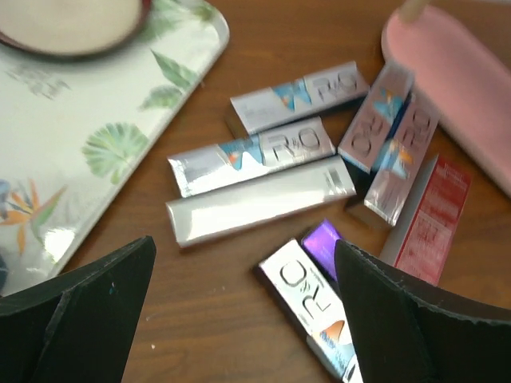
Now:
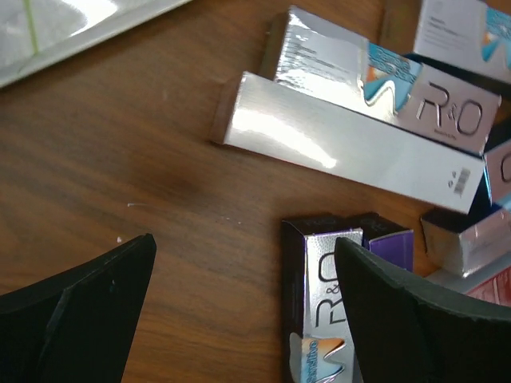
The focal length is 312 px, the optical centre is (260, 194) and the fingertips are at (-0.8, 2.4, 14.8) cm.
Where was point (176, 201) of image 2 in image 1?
[175, 299]
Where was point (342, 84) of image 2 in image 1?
[219, 172]
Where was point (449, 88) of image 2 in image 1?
[282, 133]
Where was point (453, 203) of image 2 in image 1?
[341, 192]
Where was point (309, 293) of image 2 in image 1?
[289, 300]
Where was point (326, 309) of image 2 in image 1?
[311, 303]
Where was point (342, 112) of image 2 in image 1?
[232, 187]
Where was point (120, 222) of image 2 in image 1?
[146, 332]
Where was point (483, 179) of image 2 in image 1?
[348, 165]
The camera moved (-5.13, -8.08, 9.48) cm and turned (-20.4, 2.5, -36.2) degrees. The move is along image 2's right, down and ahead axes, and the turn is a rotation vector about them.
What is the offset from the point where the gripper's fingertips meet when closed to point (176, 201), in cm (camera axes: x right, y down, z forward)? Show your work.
Same point in image 1: (175, 299)
Lens distortion: small
Without the rotation = (175, 299) rotated by (20.4, -2.5, 36.2) degrees = (151, 119)
Disparity in y = 119 - 201 = -82 px
Pixels from centre = 119 - 194 = -75 px
Depth = (focal length * move down - pixels from centre * move ahead) / disparity = (312 * (-8.08) - (-75) * 9.48) / (-82) = (-2520.96 - (-711)) / (-82) = -1809.96 / (-82) = 22.1 cm
Right of the camera = (x - centre x) * depth / focal length = (176 - 260) * 22.1 / 312 = -6.0 cm
Down from the camera = (y - centre y) * depth / focal length = (201 - 194) * 22.1 / 312 = 0.5 cm
Offset = (right, down, depth) - fingertips = (-6.0, 0.5, 22.1) - (-0.8, 2.4, 14.8) = (-5.2, -1.9, 7.3) cm
Between the fingers? no
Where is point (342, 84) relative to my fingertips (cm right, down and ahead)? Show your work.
Same point in image 1: (219, 172)
Lens distortion: small
Without the rotation = (219, 172) rotated by (20.4, -2.5, 36.2) degrees = (261, 32)
Disparity in x = 261 - 342 = -81 px
Pixels from centre = 261 - 260 = 1 px
Depth = (focal length * move right - pixels from centre * move ahead) / disparity = (312 * (-5.13) - 1 * 9.48) / (-81) = (-1600.56 - 9.48) / (-81) = -1610.04 / (-81) = 19.9 cm
Right of the camera = (x - centre x) * depth / focal length = (342 - 260) * 19.9 / 312 = 5.2 cm
Down from the camera = (y - centre y) * depth / focal length = (84 - 194) * 19.9 / 312 = -7.0 cm
Offset = (right, down, depth) - fingertips = (5.2, -7.0, 19.9) - (-0.8, 2.4, 14.8) = (6.0, -9.4, 5.1) cm
Between the fingers? no
